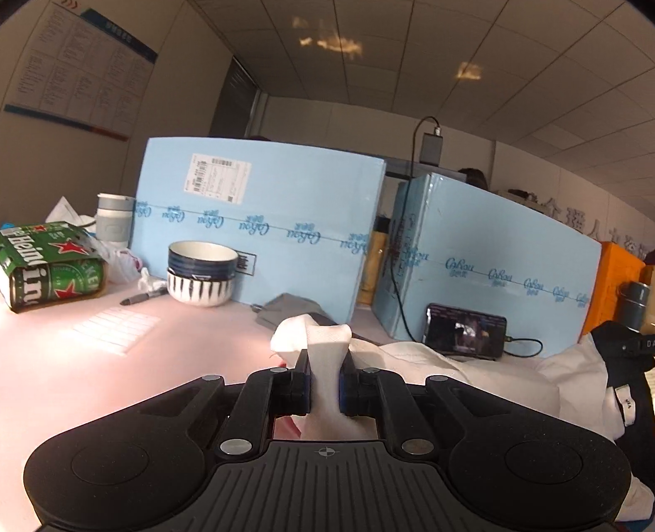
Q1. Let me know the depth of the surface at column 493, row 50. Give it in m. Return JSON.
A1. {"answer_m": 1.789}

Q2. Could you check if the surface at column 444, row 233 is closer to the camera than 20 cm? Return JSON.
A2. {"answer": false}

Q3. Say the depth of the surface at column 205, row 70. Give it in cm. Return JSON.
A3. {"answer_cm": 243.1}

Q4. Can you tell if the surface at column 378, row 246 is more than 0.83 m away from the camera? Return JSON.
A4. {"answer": false}

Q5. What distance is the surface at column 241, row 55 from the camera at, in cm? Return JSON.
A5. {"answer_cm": 280.4}

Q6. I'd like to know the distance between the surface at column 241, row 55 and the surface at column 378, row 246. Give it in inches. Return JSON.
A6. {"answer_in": 131.7}

